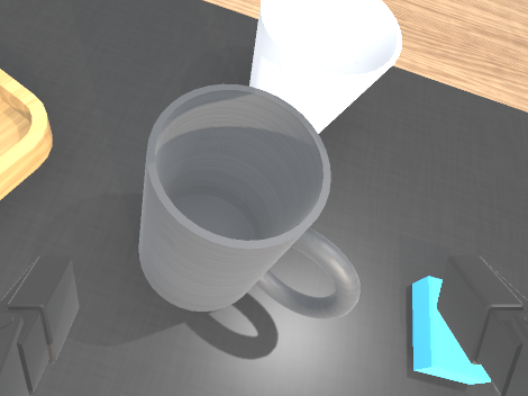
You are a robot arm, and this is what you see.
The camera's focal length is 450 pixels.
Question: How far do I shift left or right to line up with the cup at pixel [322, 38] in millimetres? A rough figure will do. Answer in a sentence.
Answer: The side-to-side move that centers the gripper on the cup at pixel [322, 38] is 55mm right.

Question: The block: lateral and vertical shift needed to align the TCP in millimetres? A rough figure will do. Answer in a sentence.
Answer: Before approaching the block, the arm must first move 103mm right and 95mm down.

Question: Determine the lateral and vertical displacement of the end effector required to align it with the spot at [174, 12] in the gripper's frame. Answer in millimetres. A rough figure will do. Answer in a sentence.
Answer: The gripper is lined up with the spot at [174, 12] once it moves 47mm left and 52mm up.

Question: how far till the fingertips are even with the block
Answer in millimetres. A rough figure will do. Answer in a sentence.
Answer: Counting only the direction the gripper points, the block is ahead of the jaw tips by 77mm.

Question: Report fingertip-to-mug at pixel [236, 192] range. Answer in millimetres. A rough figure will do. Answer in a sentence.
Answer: The mug at pixel [236, 192] sits 129mm from the gripper's fingertips.

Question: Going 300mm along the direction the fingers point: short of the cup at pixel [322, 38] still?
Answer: no

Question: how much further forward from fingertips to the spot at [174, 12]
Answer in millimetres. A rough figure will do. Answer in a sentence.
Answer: The gripper's remaining advance to be level with the spot at [174, 12] is 254mm.

